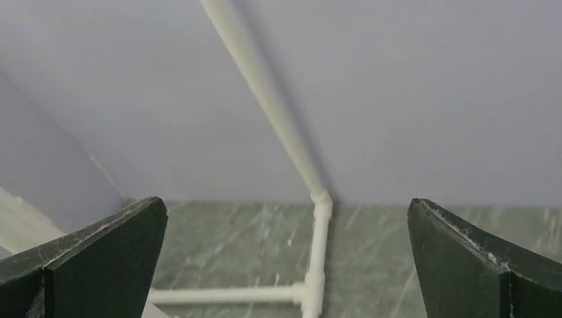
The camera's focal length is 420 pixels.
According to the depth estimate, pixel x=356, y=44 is 56 cm from the camera.
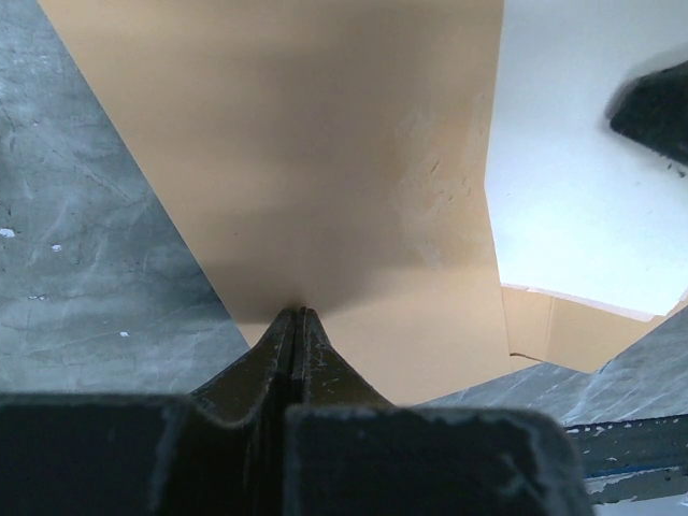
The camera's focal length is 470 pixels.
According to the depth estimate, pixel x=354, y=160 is 12 cm from the camera.
